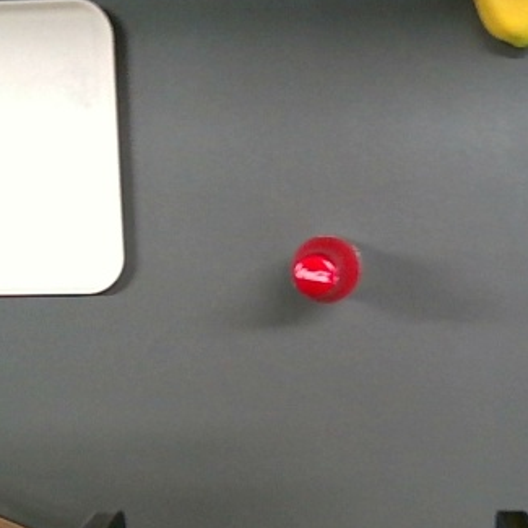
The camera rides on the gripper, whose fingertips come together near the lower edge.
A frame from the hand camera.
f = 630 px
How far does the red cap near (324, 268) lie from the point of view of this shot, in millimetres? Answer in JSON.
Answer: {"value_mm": 485}
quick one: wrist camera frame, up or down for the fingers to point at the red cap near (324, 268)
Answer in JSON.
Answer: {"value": "up"}
